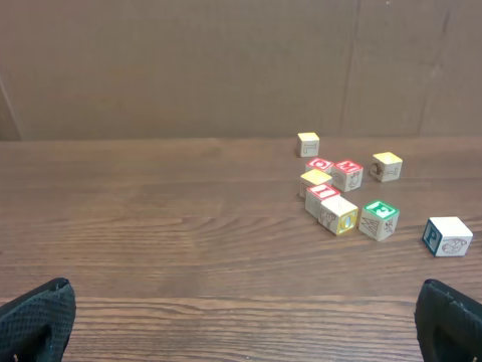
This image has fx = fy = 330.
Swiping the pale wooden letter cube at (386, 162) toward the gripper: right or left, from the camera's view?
left
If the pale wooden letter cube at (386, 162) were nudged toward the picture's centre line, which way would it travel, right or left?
left
